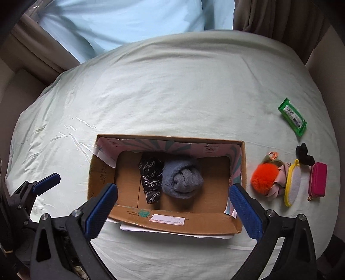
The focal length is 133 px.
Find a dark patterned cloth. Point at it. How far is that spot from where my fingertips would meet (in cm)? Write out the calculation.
Where the fingertips would meet: at (173, 182), depth ≈ 12.9 cm
Dark patterned cloth: at (150, 178), depth ≈ 28.1 cm
Forward = object depth - fingertip depth = 28.1 - 12.9 = 15.2 cm
Right of the fingertips ≈ -4.8 cm
Down from the fingertips ≈ 3.4 cm
Total distance = √(forward² + right² + down²) = √(15.2² + (-4.8)² + 3.4²) = 16.3 cm
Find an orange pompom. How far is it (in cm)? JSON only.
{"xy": [266, 175], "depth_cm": 21.9}
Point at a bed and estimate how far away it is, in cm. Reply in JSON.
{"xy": [172, 86], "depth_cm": 37.3}
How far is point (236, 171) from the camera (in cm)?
22.6
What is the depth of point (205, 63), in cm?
37.7
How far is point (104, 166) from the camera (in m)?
0.282
